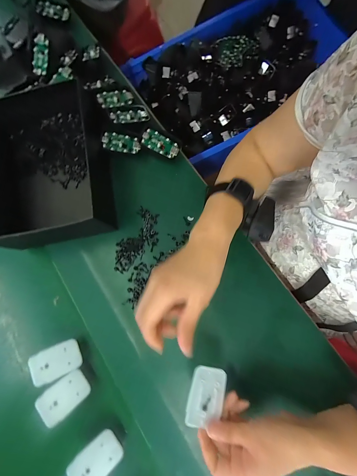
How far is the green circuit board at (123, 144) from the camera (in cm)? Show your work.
Endpoints: (101, 139), (140, 148)
True span ≈ 7.1 cm
Apparent span = √((140 - 101)² + (148 - 139)²) = 40 px
Focal length ≈ 220 px
Distance = focal length × true span / apparent span = 220 × 7.1 / 40 = 39.0 cm
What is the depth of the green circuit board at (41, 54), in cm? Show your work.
Endpoints: (41, 33), (39, 76)
True span ≈ 8.3 cm
Apparent span = √((41 - 39)² + (76 - 33)²) = 43 px
Distance = focal length × true span / apparent span = 220 × 8.3 / 43 = 42.5 cm
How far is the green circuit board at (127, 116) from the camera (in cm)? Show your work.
Endpoints: (109, 118), (148, 114)
True span ≈ 7.1 cm
Apparent span = √((148 - 109)² + (118 - 114)²) = 39 px
Distance = focal length × true span / apparent span = 220 × 7.1 / 39 = 40.1 cm
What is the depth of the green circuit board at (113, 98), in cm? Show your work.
Endpoints: (97, 100), (133, 96)
True span ≈ 6.8 cm
Apparent span = √((133 - 97)² + (100 - 96)²) = 36 px
Distance = focal length × true span / apparent span = 220 × 6.8 / 36 = 41.6 cm
